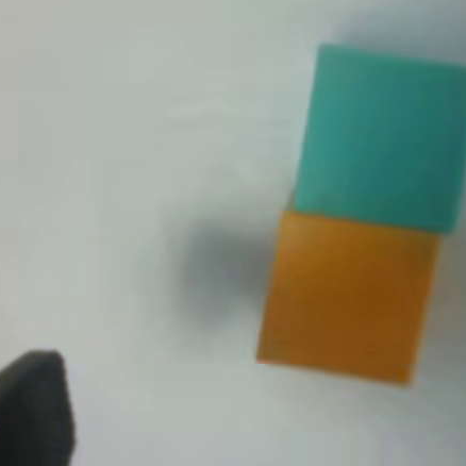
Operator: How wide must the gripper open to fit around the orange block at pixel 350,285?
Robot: 3.7 centimetres
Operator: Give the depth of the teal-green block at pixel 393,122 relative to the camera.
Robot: 14.8 centimetres
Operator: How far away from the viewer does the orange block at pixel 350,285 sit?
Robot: 15.3 centimetres
